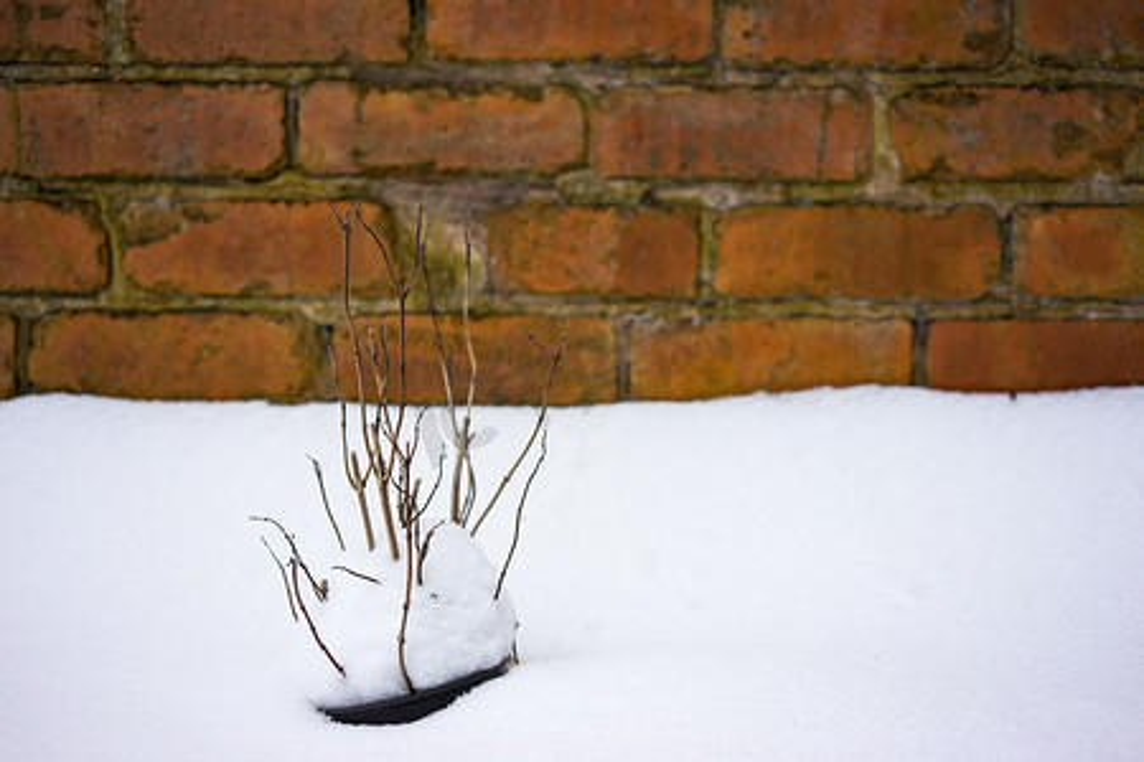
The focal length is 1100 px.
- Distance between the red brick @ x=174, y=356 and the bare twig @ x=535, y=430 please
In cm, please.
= 36.4
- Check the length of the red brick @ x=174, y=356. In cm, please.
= 22.1
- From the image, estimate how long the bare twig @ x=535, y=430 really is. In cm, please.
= 12.5
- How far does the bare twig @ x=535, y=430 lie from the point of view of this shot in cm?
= 63.3
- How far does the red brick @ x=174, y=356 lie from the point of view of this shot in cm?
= 85.0
